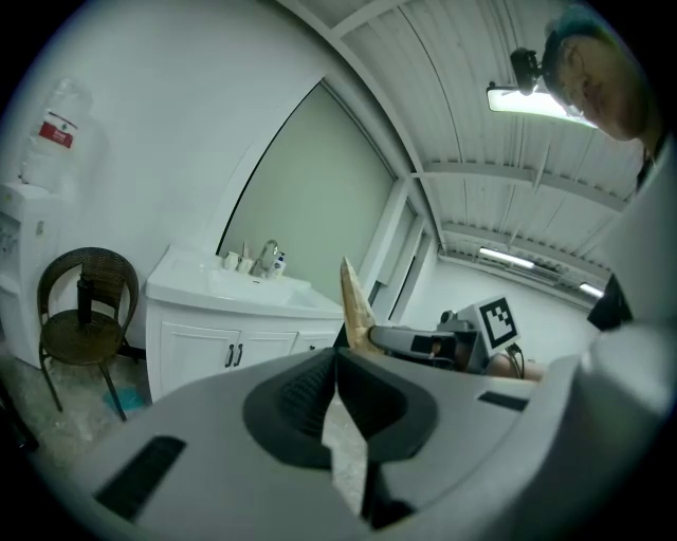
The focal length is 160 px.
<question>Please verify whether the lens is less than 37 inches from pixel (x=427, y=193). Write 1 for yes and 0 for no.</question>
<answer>0</answer>
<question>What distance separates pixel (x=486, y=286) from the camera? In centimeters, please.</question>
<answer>321.6 centimeters</answer>
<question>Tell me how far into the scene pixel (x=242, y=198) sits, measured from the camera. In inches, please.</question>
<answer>35.0 inches</answer>
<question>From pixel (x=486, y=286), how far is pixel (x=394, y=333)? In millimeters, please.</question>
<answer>4781 millimeters</answer>
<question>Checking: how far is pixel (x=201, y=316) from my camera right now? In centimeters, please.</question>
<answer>42.1 centimeters</answer>
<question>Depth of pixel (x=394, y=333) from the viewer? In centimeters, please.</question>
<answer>17.6 centimeters</answer>
